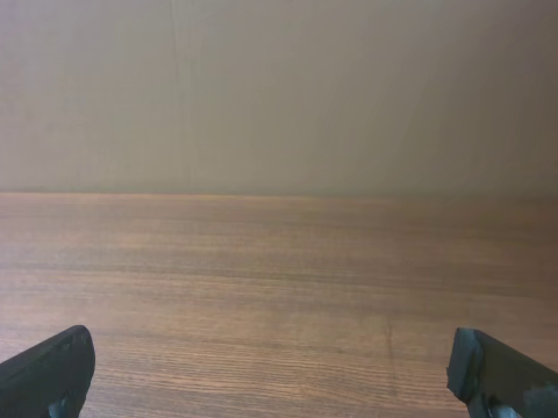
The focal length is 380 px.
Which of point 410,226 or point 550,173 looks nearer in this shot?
point 410,226

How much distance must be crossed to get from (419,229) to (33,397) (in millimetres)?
523

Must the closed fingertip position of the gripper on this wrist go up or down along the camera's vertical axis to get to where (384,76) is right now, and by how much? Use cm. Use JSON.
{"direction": "up", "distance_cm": 23.5}

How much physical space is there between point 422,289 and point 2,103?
715mm

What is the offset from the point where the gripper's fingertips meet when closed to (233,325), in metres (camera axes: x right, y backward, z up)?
(-0.044, -0.273, -0.079)

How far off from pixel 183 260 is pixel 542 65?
0.57 m

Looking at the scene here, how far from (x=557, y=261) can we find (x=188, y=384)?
1.449 feet

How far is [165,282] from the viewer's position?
17.03 inches

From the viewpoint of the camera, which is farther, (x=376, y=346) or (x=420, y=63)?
(x=420, y=63)

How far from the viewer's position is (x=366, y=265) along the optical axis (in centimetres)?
45.5

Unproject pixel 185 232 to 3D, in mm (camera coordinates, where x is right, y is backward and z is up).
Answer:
(-133, -538, -34)

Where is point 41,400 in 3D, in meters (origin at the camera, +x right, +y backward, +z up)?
(-0.048, -0.075, -0.038)

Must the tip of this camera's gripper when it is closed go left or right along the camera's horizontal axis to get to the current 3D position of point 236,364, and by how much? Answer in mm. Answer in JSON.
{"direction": "left", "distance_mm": 36}

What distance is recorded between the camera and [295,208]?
0.60 m

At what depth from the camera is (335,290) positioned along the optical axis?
41.3 centimetres

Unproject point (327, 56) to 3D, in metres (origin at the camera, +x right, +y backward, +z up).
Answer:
(0.072, -0.559, 0.227)

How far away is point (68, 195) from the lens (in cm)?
67.2

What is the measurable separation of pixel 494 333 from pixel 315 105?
39.7 centimetres

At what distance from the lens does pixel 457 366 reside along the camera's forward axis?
95mm

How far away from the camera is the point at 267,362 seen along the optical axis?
325mm

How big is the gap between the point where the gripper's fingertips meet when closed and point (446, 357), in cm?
29.0

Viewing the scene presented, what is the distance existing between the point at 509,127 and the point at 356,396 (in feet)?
1.63

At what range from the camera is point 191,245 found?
50.7cm

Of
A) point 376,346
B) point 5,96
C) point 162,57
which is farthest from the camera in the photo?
point 5,96

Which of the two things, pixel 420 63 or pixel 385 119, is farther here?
pixel 385 119

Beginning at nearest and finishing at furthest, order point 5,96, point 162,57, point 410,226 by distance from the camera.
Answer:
point 410,226
point 162,57
point 5,96

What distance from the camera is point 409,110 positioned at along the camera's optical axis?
584mm
